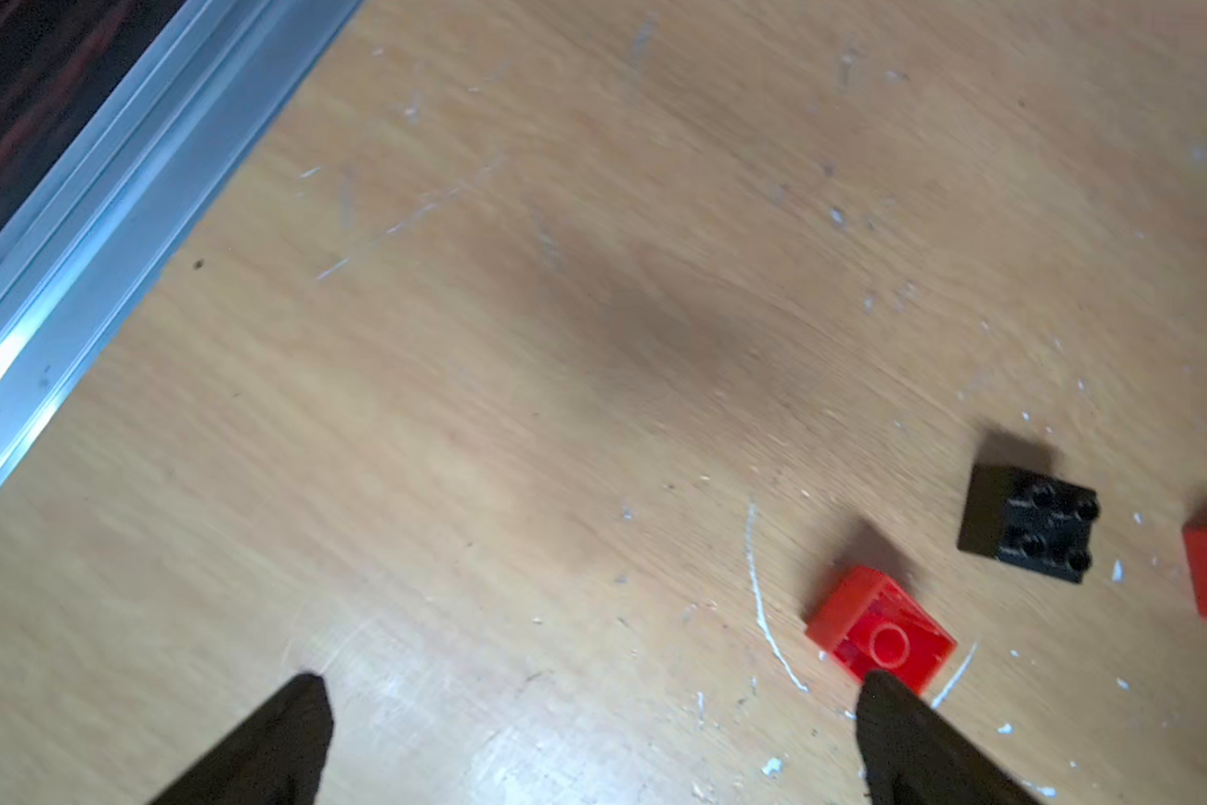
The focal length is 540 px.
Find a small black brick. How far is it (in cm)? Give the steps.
Pixel: (1026, 525)
Edges: (1017, 567), (1044, 474)
Apparent size = √((1044 - 1017)² + (567 - 474)²) = 97 px
Real size ≈ 3.1 cm
Depth = focal length · real size / apparent size = 540 · 3.1 / 97 = 17.3 cm
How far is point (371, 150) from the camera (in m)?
0.213
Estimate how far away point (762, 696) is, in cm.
20.0
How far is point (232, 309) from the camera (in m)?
0.206
